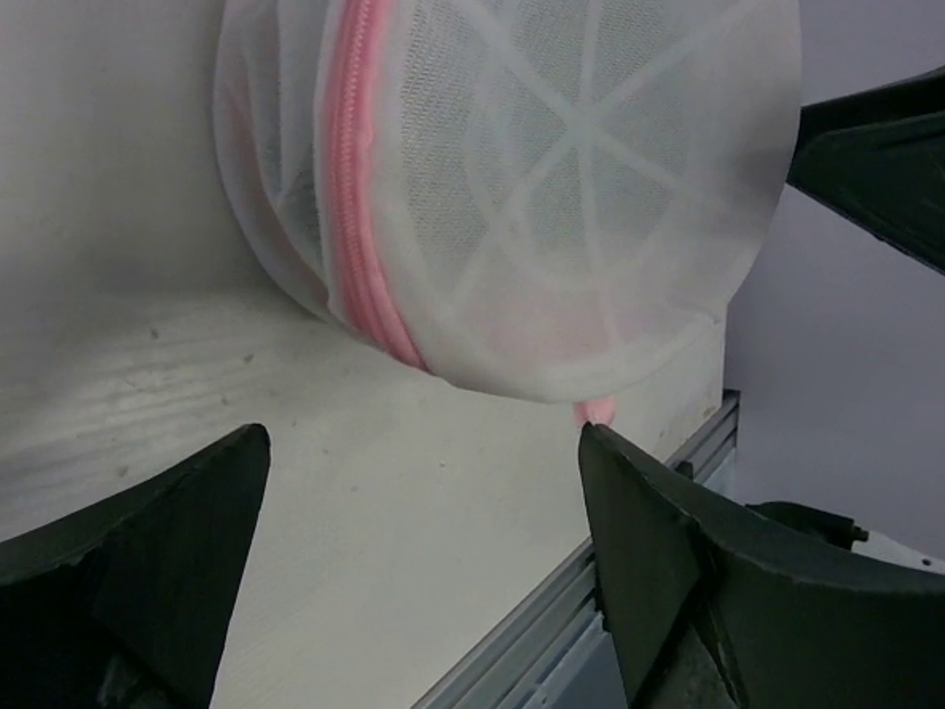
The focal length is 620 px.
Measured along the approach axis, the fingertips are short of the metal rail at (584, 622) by 6.0 cm.
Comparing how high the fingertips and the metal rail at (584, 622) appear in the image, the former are higher.
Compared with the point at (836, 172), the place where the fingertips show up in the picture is lower.
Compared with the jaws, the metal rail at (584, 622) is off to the right.
